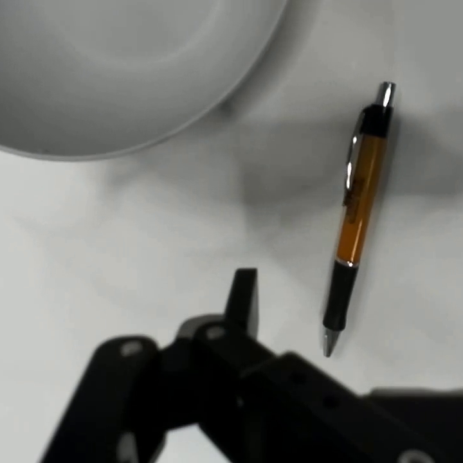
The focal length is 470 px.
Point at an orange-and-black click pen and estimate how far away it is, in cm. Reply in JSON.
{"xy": [359, 216], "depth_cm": 22.8}
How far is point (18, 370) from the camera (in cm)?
27.2
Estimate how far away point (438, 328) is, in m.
0.247
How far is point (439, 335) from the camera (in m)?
0.248
